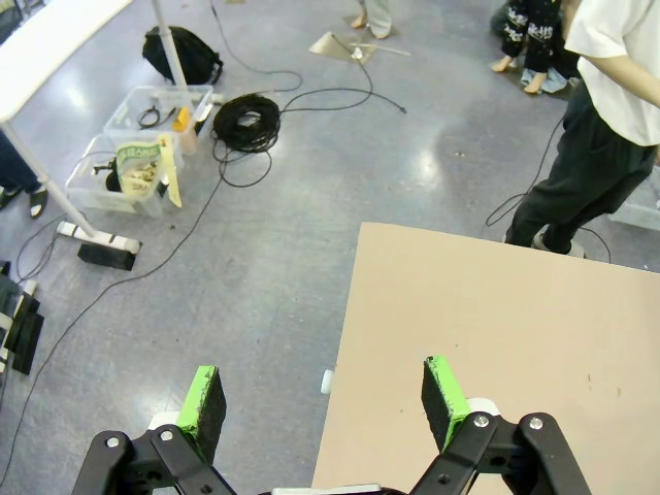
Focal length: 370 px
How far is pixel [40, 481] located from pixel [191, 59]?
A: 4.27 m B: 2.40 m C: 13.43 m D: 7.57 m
B: 2.40 m

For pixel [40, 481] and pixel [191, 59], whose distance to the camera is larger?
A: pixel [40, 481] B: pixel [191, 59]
B: pixel [191, 59]

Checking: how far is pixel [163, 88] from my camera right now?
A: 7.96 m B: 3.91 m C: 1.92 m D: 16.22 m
C: 1.92 m

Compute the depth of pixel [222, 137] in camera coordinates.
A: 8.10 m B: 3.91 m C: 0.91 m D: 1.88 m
D: 1.88 m

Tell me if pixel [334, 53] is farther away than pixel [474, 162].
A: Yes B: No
A: Yes

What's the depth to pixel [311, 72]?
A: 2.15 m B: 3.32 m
A: 2.15 m

